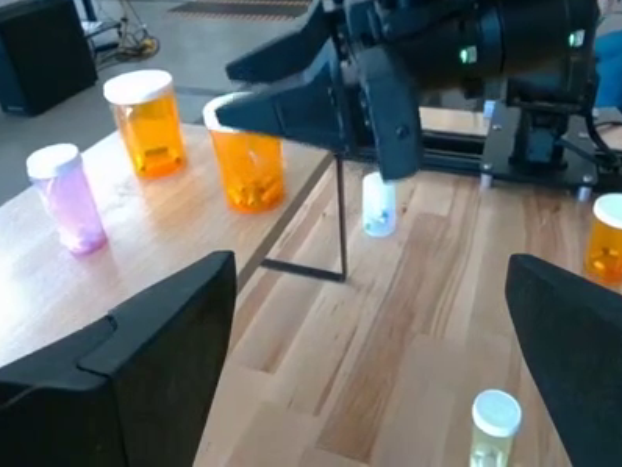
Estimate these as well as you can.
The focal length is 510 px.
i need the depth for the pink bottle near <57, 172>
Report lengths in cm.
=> It's 27.1 centimeters away.
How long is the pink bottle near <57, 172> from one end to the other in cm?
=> Around 6.5 centimeters, longest side.
